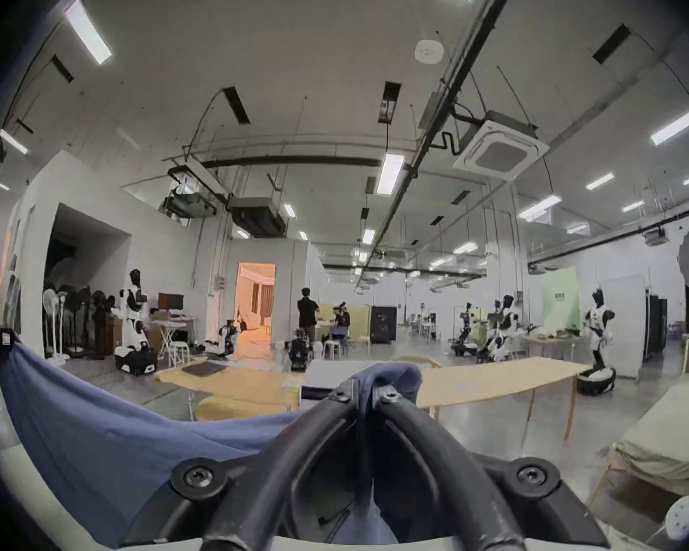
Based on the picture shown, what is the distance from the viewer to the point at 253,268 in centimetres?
634.5

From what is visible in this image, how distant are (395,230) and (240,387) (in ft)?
28.897

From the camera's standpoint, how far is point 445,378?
1.501 meters

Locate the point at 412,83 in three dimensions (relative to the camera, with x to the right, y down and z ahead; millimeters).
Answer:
(1155, -3554, 3209)

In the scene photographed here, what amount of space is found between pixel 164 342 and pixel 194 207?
10.263 feet

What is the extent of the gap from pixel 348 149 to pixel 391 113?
4.675 feet

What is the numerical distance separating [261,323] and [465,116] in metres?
6.358

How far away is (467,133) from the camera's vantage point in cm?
239.6

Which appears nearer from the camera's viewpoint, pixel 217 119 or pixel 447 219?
pixel 217 119

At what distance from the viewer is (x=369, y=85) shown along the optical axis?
3400 mm

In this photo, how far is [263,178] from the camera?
22.388ft

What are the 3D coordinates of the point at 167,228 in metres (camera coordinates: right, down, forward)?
(-4.200, -1.114, 4.441)

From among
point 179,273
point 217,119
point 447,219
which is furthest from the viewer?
point 447,219

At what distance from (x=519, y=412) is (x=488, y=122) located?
11.255 ft

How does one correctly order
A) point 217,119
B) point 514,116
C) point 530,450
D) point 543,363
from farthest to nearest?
point 217,119 → point 514,116 → point 543,363 → point 530,450

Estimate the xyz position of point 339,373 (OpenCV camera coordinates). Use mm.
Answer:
(-38, 594, 1331)

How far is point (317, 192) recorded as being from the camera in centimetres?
766.5

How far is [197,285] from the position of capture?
5.190 metres

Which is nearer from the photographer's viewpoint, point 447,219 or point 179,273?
point 179,273

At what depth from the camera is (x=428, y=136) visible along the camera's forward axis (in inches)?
108.24

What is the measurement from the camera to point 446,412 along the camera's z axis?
7.874ft

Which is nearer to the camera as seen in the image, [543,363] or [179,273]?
[543,363]

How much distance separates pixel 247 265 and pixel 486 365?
6248mm
